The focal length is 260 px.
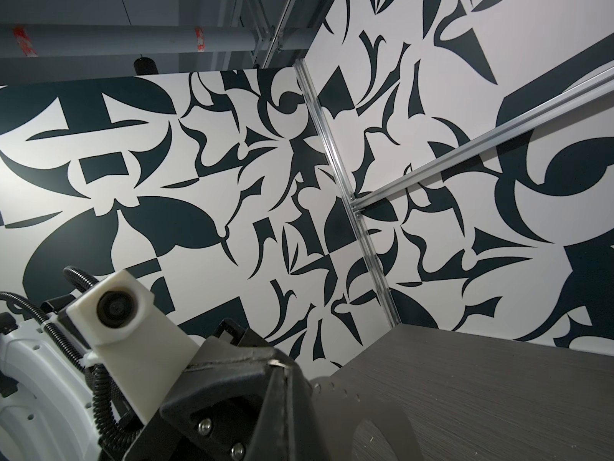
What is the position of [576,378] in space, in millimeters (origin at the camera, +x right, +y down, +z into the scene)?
(442, 228, 453)

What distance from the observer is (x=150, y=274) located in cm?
60.6

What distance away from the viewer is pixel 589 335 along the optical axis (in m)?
0.501

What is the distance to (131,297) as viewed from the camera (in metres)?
0.143

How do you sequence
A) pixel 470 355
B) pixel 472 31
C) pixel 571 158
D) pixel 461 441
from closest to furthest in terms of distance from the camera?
pixel 461 441 < pixel 571 158 < pixel 472 31 < pixel 470 355

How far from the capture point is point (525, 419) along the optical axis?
16.33 inches

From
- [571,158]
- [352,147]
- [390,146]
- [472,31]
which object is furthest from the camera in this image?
[352,147]

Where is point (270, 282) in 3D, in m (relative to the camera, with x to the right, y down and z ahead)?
(-0.111, 0.144, 0.746)

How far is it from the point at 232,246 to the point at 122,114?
1.371 feet

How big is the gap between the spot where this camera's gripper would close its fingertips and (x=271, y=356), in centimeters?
1.6

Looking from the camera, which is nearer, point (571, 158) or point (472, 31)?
point (571, 158)

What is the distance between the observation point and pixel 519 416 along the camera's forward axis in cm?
42.2

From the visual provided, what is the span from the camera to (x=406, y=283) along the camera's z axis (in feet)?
2.759

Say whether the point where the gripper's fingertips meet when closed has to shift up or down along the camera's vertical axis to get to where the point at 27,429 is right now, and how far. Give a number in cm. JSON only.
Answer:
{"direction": "down", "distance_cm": 14.0}

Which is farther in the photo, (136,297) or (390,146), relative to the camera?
(390,146)

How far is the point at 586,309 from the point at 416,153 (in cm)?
43.0

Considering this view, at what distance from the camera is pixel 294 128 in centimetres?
85.6

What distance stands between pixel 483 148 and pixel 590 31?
0.618ft

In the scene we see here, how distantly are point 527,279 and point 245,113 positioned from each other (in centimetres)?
80.5

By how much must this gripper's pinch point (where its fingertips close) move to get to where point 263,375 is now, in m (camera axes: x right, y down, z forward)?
(-0.012, 0.002, 0.007)

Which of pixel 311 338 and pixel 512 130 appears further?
pixel 311 338

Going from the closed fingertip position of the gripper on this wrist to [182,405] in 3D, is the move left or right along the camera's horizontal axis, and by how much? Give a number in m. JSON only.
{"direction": "left", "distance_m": 0.057}

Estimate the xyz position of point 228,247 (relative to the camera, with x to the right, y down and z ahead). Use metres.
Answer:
(-0.220, 0.044, 0.702)

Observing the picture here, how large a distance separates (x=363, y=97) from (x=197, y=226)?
58.0 cm

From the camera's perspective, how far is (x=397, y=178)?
2.469 ft

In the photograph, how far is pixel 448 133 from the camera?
0.606 metres

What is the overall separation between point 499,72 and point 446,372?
1.857ft
